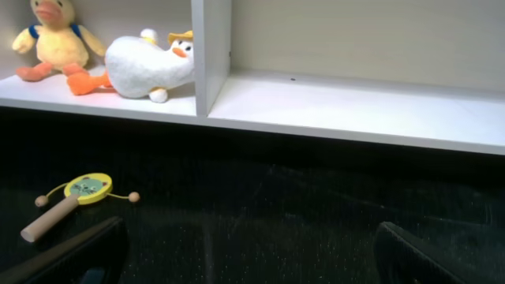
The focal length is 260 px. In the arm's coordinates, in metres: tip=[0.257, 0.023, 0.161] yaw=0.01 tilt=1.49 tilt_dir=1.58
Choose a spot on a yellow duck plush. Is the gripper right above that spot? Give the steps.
Yellow duck plush: pixel (54, 39)
Where the gripper would land: below the picture
Error right in the picture ≈ -0.297 m
Error up in the picture ≈ 0.325 m
Picture right, in the arm's axes = (cos(yaw), sin(yaw)) = (cos(0.01), sin(0.01)) = (1.000, 0.010)
Picture up, in the arm's axes = (-sin(yaw), cos(yaw)) = (-0.010, 1.000)
Move = error right × picture right + error up × picture up = -0.297 × (1.000, 0.010) + 0.325 × (-0.010, 1.000) = (-0.300, 0.322) m
New position = tip + move = (0.257, 0.023) + (-0.300, 0.322) = (-0.043, 0.345) m
Length of the move = √((-0.300)² + 0.322²) = 0.440 m
Lined up (within 0.02 m)? 0.440 ≥ 0.02, so no
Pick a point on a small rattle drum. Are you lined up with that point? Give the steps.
Small rattle drum: pixel (75, 196)
Where the gripper would land: below the picture
Error right in the picture ≈ -0.200 m
Error up in the picture ≈ 0.142 m
Picture right, in the arm's axes = (cos(yaw), sin(yaw)) = (cos(0.01), sin(0.01)) = (1.000, 0.010)
Picture up, in the arm's axes = (-sin(yaw), cos(yaw)) = (-0.010, 1.000)
Move = error right × picture right + error up × picture up = -0.200 × (1.000, 0.010) + 0.142 × (-0.010, 1.000) = (-0.201, 0.140) m
New position = tip + move = (0.257, 0.023) + (-0.201, 0.140) = (0.056, 0.163) m
Length of the move = √((-0.201)² + 0.140²) = 0.245 m
Lined up (within 0.02 m)? 0.245 ≥ 0.02, so no
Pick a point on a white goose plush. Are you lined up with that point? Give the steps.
White goose plush: pixel (150, 67)
Where the gripper would land: below the picture
Error right in the picture ≈ -0.131 m
Error up in the picture ≈ 0.250 m
Picture right, in the arm's axes = (cos(yaw), sin(yaw)) = (cos(0.01), sin(0.01)) = (1.000, 0.010)
Picture up, in the arm's axes = (-sin(yaw), cos(yaw)) = (-0.010, 1.000)
Move = error right × picture right + error up × picture up = -0.131 × (1.000, 0.010) + 0.250 × (-0.010, 1.000) = (-0.134, 0.249) m
New position = tip + move = (0.257, 0.023) + (-0.134, 0.249) = (0.123, 0.272) m
Length of the move = √((-0.134)² + 0.249²) = 0.283 m
Lined up (within 0.02 m)? 0.283 ≥ 0.02, so no
